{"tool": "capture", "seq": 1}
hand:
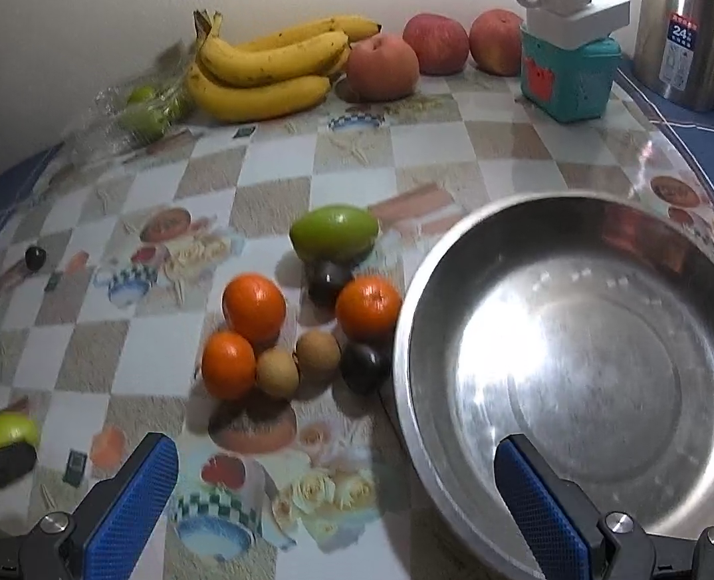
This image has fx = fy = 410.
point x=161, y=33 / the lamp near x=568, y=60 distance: 0.495 meters.
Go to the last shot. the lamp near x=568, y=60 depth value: 0.275 meters.
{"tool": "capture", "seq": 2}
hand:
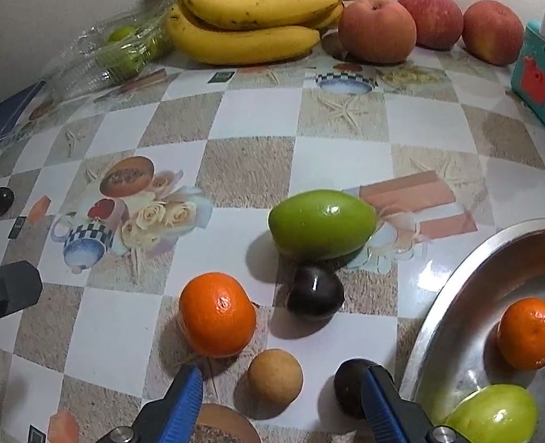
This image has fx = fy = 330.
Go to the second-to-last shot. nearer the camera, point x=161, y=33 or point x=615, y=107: Point x=615, y=107.
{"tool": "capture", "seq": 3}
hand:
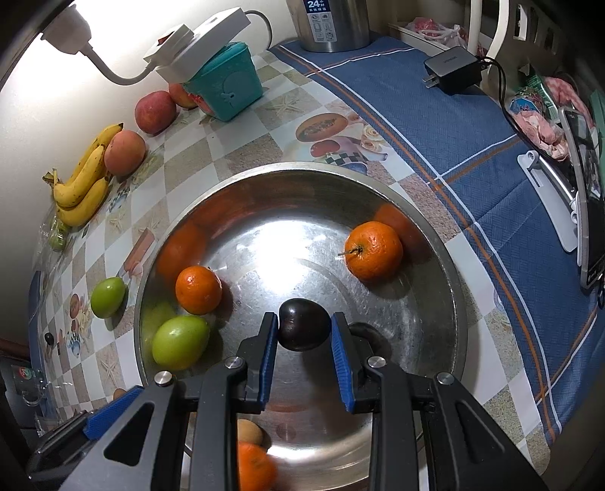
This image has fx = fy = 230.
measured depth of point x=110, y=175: 0.278 meters.
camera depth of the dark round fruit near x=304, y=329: 0.112 meters.
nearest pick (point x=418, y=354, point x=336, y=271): Point x=418, y=354.
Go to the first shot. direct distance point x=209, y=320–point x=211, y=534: 0.139 meters.
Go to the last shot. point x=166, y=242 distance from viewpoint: 0.166 meters.
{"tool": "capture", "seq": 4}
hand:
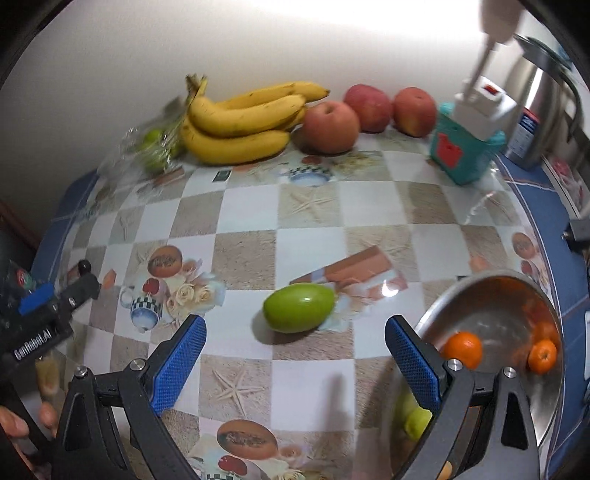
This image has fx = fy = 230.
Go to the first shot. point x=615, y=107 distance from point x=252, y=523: 0.491 meters.
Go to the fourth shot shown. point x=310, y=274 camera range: 0.201 meters.
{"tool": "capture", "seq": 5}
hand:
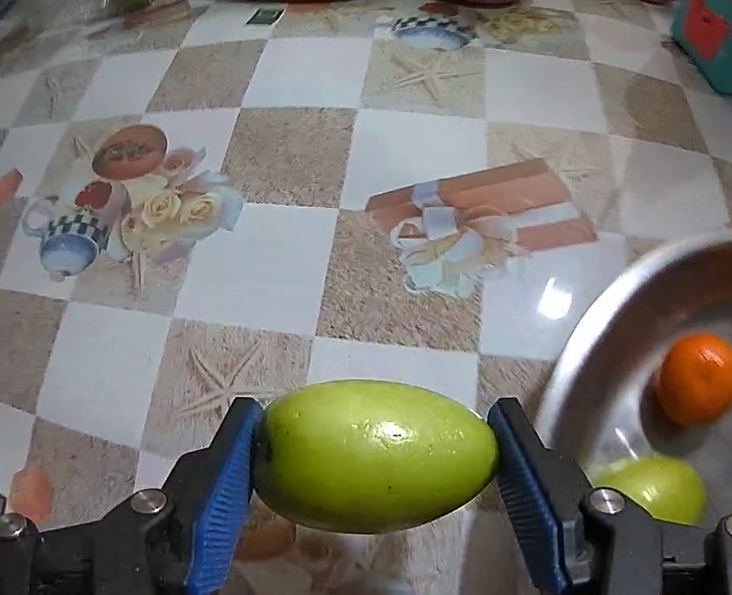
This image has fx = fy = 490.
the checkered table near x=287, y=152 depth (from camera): 0.237 meters.
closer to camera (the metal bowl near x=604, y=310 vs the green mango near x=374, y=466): The green mango.
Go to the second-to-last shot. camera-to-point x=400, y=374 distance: 0.125 meters.
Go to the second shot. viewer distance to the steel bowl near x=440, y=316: 0.120 meters.
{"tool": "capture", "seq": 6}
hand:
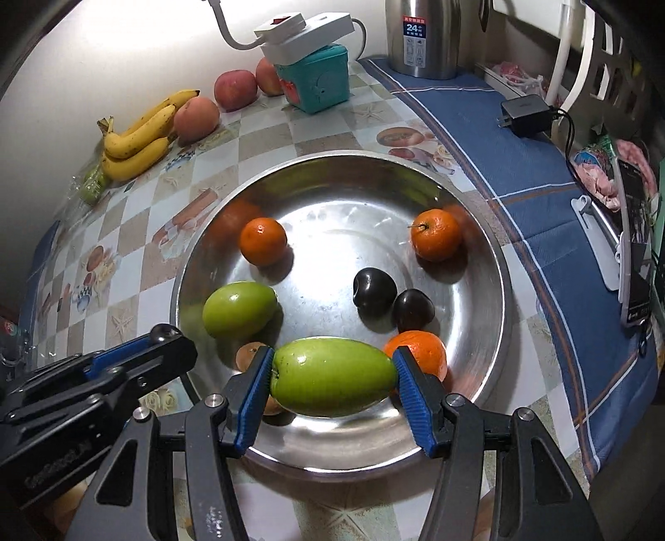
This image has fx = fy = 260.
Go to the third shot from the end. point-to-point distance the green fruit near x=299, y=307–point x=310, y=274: 0.049 meters.
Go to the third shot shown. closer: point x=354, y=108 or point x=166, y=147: Point x=354, y=108.
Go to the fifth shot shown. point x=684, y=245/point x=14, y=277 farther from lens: Point x=14, y=277.
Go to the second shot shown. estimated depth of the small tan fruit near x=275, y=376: 0.128 meters.
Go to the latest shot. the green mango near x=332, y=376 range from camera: 0.093 meters.
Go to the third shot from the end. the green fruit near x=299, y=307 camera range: 0.157 meters.
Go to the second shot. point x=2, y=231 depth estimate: 0.253 meters.
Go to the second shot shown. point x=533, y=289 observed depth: 0.142 meters.
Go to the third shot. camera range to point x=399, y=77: 0.207 meters.
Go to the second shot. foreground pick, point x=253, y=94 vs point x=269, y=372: Point x=269, y=372.
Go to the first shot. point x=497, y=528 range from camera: 0.153 meters.
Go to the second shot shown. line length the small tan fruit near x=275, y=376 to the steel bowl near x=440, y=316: 0.076 meters.
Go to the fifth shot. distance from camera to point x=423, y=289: 0.202 meters.
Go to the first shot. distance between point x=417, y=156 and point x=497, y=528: 0.273 meters.
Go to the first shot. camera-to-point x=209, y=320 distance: 0.260 meters.
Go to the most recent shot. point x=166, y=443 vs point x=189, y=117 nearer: Point x=166, y=443.
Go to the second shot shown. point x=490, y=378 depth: 0.127 meters.
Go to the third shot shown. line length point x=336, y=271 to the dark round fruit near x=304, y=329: 0.059 meters.
